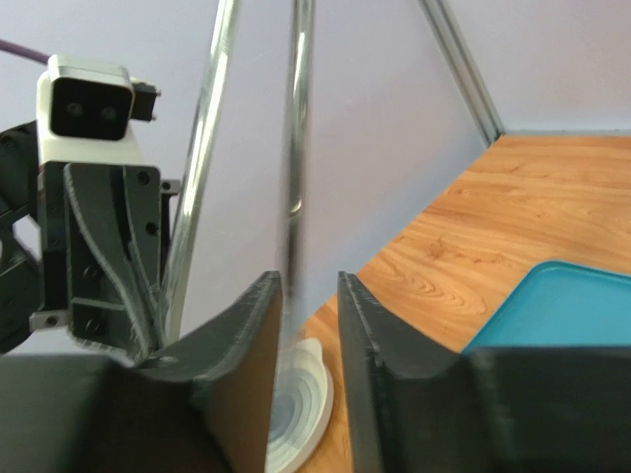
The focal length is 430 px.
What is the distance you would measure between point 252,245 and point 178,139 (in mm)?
194

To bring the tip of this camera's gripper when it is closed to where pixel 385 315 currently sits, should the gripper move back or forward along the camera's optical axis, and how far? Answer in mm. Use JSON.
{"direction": "back", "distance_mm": 48}

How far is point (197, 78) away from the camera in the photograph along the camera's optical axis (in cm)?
59.3

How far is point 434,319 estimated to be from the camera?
0.518 m

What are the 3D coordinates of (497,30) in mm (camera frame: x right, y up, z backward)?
(284, 322, -658)

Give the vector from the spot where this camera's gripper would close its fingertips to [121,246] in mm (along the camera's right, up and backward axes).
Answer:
(-101, 12, -73)

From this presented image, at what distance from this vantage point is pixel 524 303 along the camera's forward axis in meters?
0.457

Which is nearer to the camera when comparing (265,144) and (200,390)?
(200,390)

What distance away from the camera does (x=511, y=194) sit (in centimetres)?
61.8

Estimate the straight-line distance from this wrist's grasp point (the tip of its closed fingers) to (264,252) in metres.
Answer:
0.541

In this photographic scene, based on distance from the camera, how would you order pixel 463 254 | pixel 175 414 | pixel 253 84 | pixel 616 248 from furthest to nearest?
pixel 253 84 > pixel 463 254 > pixel 616 248 > pixel 175 414

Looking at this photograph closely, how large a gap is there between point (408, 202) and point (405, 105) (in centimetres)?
17.0

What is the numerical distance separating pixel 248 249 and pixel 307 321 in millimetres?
146

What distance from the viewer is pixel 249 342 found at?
8.5 centimetres

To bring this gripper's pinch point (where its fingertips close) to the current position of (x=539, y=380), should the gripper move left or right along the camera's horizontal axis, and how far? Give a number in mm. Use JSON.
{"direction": "right", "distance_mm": 19}

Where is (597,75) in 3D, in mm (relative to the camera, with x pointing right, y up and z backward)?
(392, 224, -587)

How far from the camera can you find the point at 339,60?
670 millimetres

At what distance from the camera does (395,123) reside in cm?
73.3

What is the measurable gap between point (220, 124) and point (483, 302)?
1.412 ft

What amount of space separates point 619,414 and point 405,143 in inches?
29.66

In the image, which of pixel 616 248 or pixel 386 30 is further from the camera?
pixel 386 30

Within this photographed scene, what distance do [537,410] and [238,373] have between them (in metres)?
0.050

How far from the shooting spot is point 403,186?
76.5 centimetres

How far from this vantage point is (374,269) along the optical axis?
670mm

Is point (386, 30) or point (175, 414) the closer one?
point (175, 414)

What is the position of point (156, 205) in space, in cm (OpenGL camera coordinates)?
(-9.3, 1.8, -24.6)

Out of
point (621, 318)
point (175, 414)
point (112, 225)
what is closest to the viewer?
point (175, 414)
